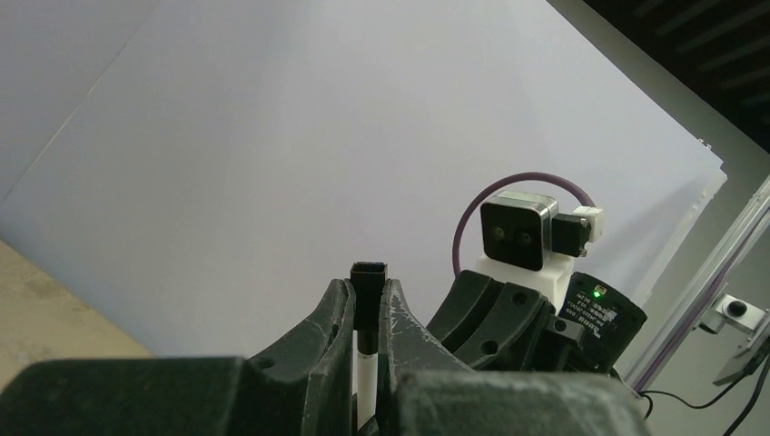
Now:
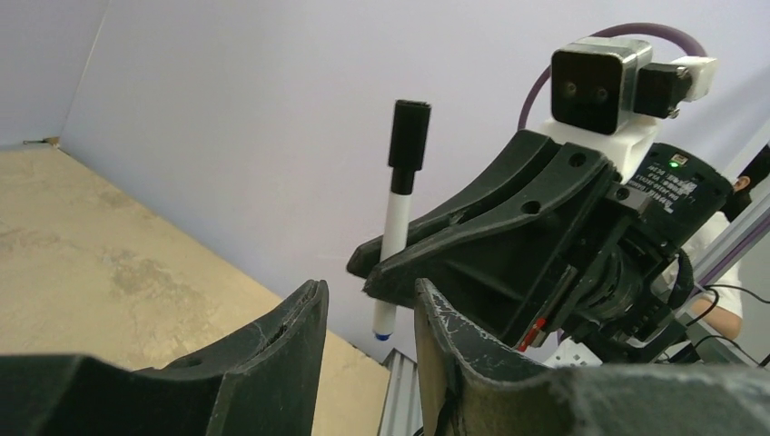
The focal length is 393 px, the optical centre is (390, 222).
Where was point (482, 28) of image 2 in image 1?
[436, 152]
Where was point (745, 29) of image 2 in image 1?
[638, 172]
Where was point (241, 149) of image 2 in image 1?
[197, 243]
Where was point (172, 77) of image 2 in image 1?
[137, 169]
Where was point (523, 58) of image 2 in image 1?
[471, 179]
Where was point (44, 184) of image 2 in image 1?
out of view
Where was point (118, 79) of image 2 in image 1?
[77, 166]
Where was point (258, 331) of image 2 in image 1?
on the gripper
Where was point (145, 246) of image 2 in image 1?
[72, 343]
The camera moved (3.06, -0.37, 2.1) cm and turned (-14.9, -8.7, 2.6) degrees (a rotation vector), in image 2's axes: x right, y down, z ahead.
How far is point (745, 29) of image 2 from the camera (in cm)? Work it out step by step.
Same point in image 1: (638, 172)
Lens distortion: small
With the camera's turn undone = (638, 172) rotated by (14.9, 8.7, -2.6) degrees = (751, 32)
Disparity in x = 751 − 745 = 6 px, too small to triangulate
Estimated depth ≈ 59.3 cm
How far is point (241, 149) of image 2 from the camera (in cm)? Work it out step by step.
Same point in image 1: (197, 243)
Lens distortion: small
With the camera's turn undone = (197, 243) rotated by (14.9, 8.7, -2.6) degrees = (263, 148)
Disparity in x = 263 − 241 = 22 px
Pixels from centre = 263 − 390 = -127 px
Depth = (focal length × move right − pixels from centre × move ahead) / disparity = (393 × 3.06 − (-127) × 2.1) / 22 = (1202.58 − (-266.7)) / 22 = 1469.28 / 22 = 66.8 cm
